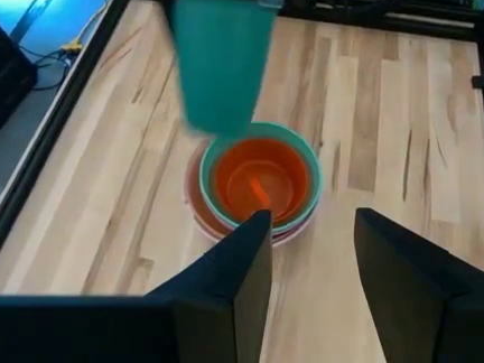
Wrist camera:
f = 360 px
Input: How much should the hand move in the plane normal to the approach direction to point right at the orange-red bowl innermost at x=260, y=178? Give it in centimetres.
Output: Left by 2.8 cm; down by 13.9 cm.
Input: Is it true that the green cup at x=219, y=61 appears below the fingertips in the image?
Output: Nope.
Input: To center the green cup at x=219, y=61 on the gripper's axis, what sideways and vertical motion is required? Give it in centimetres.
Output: Left by 5.0 cm; up by 3.6 cm.
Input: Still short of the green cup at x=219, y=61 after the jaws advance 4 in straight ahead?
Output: Yep.
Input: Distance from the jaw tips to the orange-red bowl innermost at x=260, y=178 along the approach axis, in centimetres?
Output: 38.0 cm.
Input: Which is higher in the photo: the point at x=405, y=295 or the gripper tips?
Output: The gripper tips.
